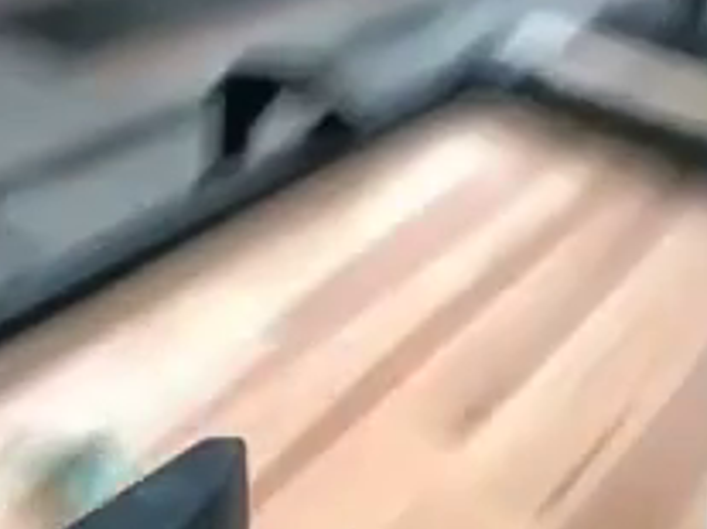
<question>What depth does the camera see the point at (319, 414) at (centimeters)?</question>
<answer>47.6 cm</answer>
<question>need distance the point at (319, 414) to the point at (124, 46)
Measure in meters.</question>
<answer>2.615 m</answer>
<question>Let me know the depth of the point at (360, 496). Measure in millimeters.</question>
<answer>436 mm</answer>
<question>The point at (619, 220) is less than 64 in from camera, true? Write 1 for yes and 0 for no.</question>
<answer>1</answer>
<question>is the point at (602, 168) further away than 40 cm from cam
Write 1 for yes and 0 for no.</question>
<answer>1</answer>
